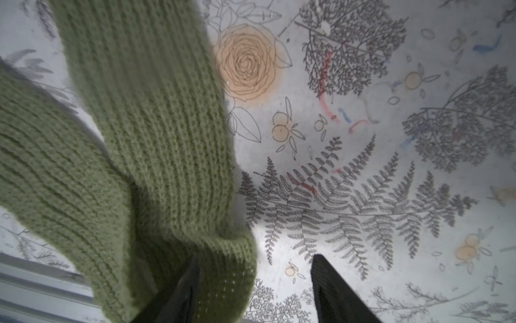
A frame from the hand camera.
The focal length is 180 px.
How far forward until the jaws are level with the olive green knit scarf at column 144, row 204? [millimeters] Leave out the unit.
34

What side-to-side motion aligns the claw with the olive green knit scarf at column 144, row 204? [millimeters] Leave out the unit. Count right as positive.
-76

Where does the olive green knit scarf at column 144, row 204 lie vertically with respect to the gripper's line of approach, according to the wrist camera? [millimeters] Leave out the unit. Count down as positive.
-9

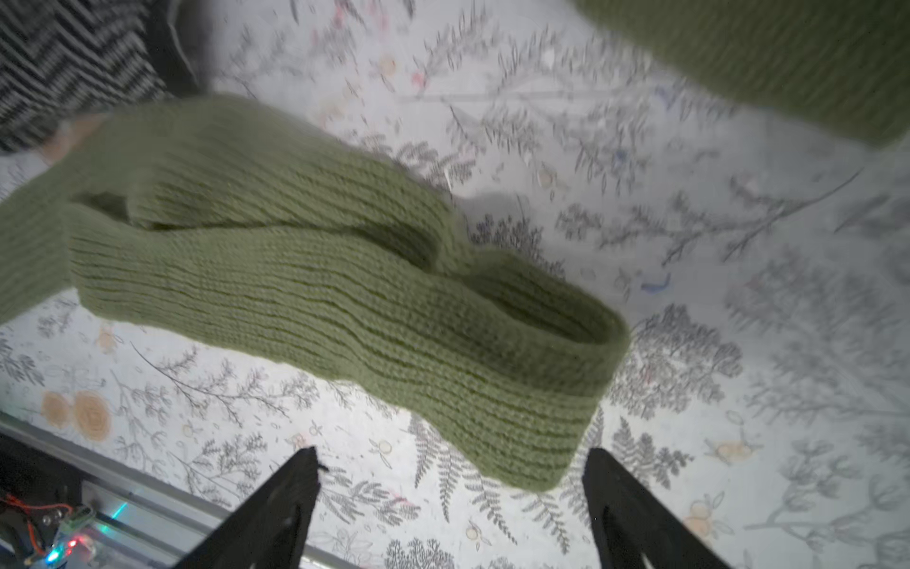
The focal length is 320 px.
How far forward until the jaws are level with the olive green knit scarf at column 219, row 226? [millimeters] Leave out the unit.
132

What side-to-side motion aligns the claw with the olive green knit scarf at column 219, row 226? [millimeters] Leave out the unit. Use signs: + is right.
-149

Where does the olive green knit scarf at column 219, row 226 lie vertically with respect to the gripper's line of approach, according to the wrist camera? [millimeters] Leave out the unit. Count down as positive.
-28

